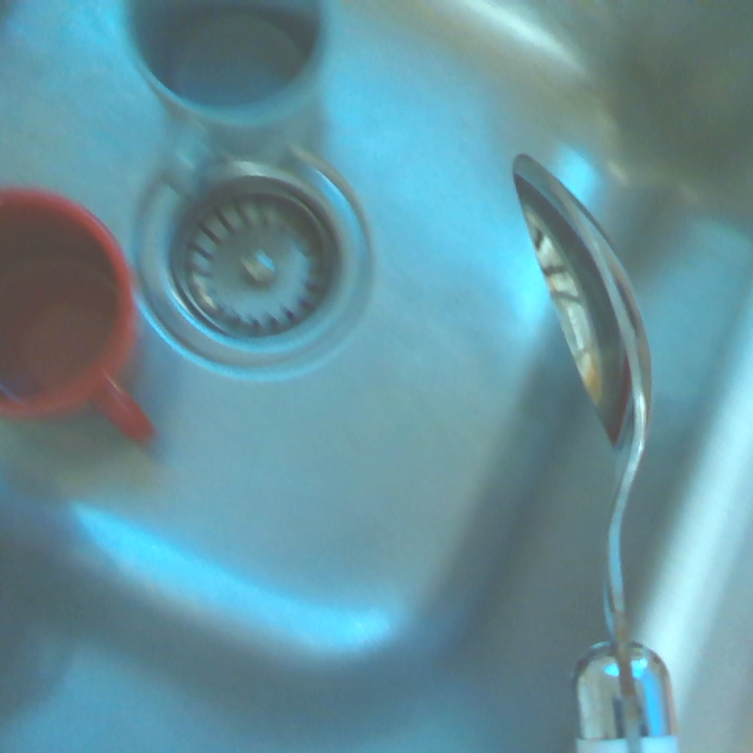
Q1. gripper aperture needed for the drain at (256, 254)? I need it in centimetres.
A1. roughly 7.9 cm

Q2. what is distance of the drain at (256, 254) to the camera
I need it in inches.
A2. I'd say 19.4 in.

